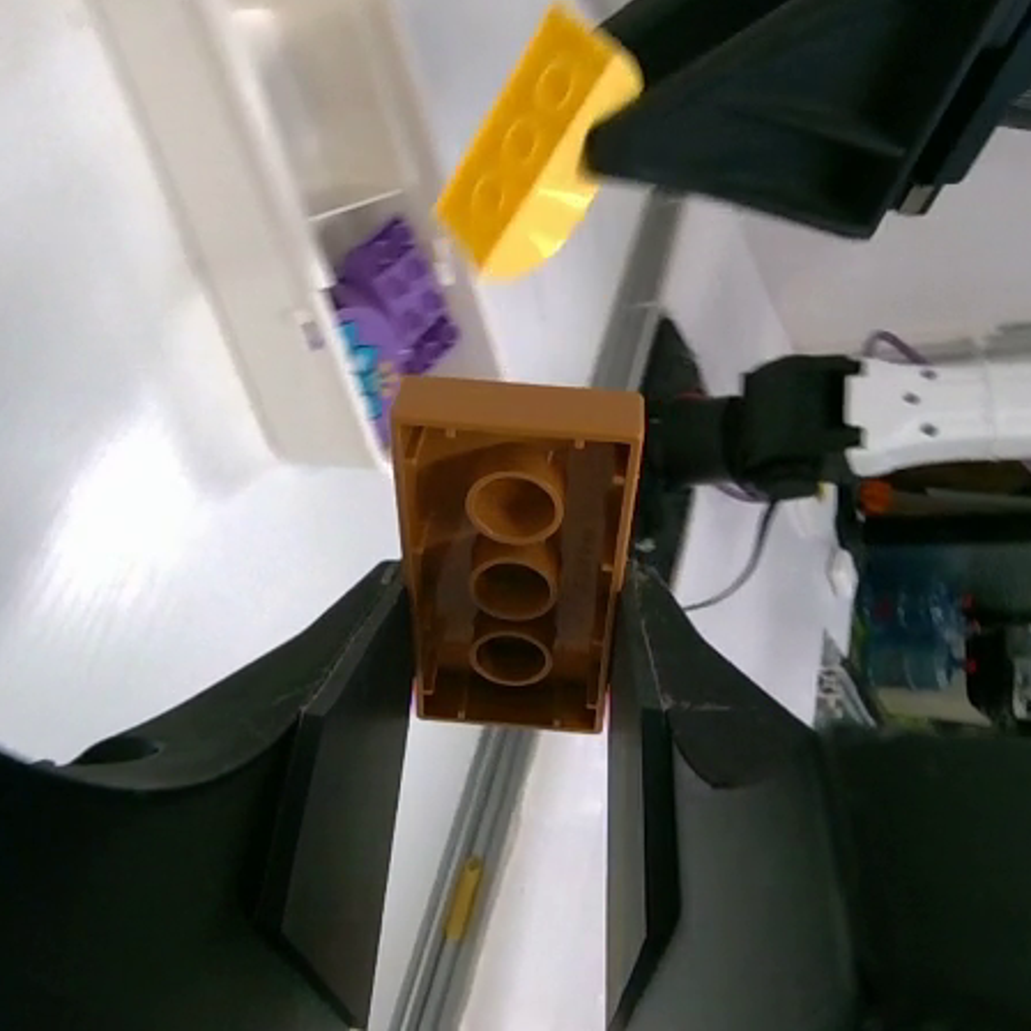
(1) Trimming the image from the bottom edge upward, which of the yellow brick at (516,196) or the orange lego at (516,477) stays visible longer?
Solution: The yellow brick.
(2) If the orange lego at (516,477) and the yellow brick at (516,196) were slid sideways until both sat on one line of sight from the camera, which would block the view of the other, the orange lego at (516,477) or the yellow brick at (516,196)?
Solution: The orange lego.
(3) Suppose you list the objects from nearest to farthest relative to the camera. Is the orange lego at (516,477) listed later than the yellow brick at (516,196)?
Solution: No.
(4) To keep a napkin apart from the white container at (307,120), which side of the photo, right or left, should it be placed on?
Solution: Right.
